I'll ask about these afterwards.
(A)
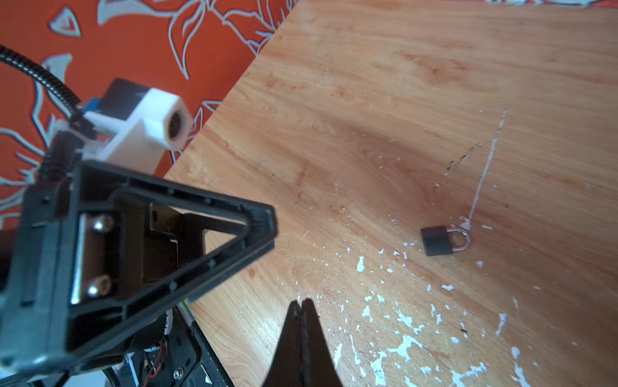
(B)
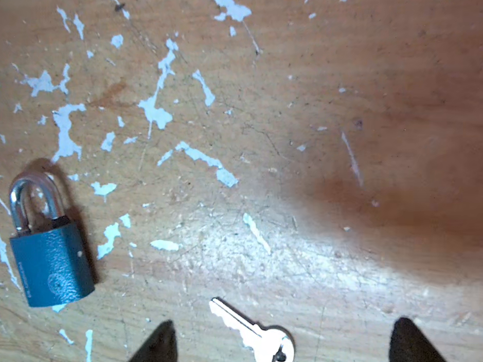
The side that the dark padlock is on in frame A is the right.
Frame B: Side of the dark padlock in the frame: left.
